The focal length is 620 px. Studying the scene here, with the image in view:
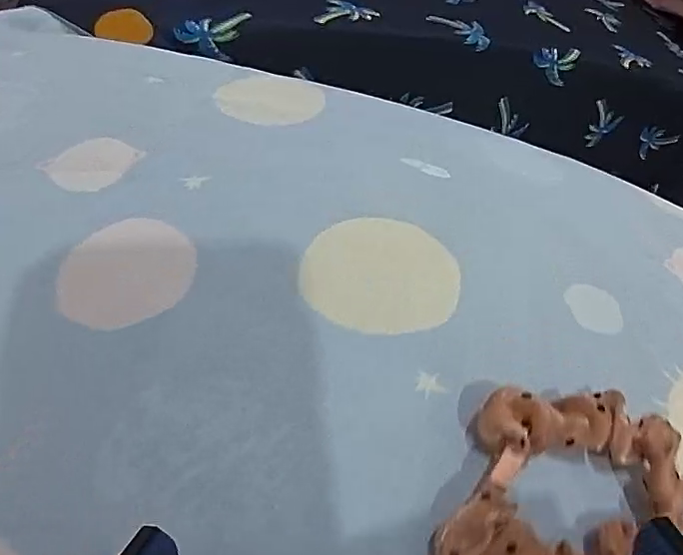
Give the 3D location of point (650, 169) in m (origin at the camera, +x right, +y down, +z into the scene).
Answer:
(0.312, -0.119, 0.567)

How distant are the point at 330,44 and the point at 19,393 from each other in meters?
0.31

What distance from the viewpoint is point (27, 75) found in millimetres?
268

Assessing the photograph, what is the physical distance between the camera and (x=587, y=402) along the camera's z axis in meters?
0.17

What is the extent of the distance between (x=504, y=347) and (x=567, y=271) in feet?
0.17

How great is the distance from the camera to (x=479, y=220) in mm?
228

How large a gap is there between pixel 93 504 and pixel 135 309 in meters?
0.06

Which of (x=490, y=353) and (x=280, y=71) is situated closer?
(x=490, y=353)

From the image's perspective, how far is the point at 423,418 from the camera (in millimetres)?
167

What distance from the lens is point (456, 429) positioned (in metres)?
0.17

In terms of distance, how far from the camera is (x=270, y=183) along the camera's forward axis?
226mm

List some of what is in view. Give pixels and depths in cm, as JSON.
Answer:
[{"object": "scrunchie", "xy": [560, 504], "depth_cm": 15.4}, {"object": "blue cloth", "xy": [221, 404], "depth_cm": 16.1}]

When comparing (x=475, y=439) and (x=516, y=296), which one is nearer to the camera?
(x=475, y=439)

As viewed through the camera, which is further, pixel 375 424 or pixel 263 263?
pixel 263 263

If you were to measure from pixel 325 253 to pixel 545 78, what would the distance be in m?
0.34

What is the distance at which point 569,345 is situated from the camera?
0.19 metres

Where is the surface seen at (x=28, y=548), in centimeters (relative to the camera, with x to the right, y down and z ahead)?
(-7.9, 6.3, 12.6)

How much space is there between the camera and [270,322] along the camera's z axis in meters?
0.18
